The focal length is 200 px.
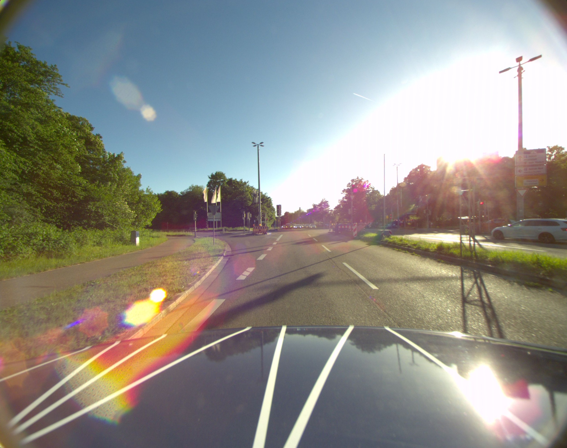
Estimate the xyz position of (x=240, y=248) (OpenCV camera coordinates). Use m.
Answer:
(-3.18, 1.57, 14.20)

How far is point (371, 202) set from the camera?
2711 inches

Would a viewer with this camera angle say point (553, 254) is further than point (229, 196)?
No

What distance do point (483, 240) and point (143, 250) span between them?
79.3ft

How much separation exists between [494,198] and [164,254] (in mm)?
64319

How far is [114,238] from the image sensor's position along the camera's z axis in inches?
504

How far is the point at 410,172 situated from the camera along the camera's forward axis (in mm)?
62809

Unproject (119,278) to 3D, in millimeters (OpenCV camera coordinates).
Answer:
(-5080, 1607, 6125)

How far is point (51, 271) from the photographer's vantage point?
6.86 metres

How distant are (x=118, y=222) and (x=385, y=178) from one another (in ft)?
69.7

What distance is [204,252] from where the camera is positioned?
11.5 meters

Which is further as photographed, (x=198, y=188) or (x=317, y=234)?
(x=198, y=188)

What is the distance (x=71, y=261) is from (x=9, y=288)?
12.8 feet

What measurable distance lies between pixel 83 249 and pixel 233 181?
222ft

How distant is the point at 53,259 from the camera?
7961 millimetres

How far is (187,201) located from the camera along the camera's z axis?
74.3 m

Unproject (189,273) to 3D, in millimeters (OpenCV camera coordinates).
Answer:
(-3202, 1593, 6703)

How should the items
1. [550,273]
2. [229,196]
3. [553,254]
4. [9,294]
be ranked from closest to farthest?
[550,273] < [9,294] < [553,254] < [229,196]

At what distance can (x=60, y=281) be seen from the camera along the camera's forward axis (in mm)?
5945

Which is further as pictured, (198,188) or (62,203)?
(198,188)

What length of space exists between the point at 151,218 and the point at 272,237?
1483 centimetres

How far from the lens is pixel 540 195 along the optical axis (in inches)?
1670

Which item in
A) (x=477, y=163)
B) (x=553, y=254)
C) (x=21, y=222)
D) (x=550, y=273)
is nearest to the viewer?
(x=550, y=273)
